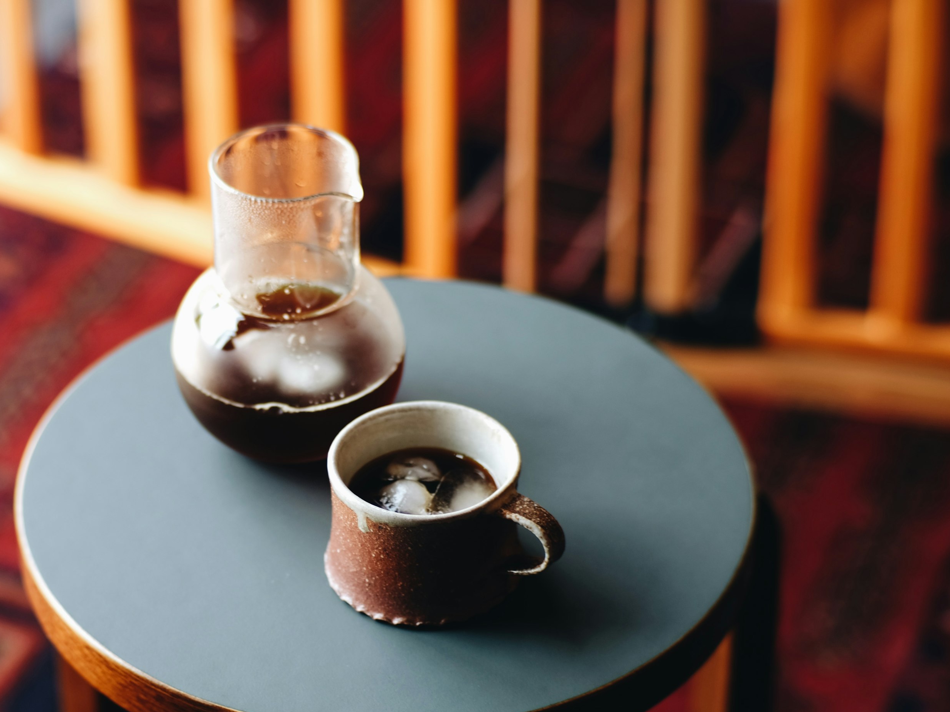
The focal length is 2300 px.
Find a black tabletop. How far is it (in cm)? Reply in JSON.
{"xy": [265, 528], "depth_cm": 112.5}
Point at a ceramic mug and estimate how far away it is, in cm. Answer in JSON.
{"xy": [433, 543], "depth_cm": 102.2}
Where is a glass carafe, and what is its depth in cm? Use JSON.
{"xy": [286, 301], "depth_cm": 112.3}
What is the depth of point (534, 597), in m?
1.078
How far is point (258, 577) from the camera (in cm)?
109.9
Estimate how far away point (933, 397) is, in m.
1.809
